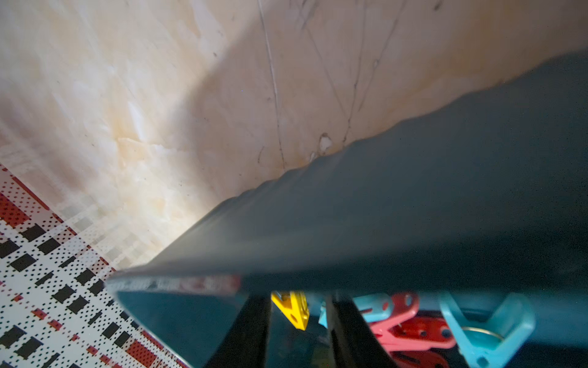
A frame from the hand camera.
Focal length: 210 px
Operator: With x increasing to the right across the image, is the x-coordinate of the yellow clothespin near (291, 302) less than that of the blue clothespin near (488, 341)?
[A] yes
[B] no
Robot: [A]
Operator: If the blue clothespin near (488, 341) slid steadily leftward across the picture while the yellow clothespin near (291, 302) stayed put, would their side-to-side gap shrink at first?
[A] yes
[B] no
Robot: [A]
Operator: In the camera image, which side of the red clothespin near (405, 332), right or left, is the one farther from the gripper?
[A] right
[B] left
Robot: [A]
Operator: After mirroring the image top-to-bottom, on which side of the gripper, right or left, would the red clothespin near (405, 332) sit?
[A] right
[B] left
Robot: [A]
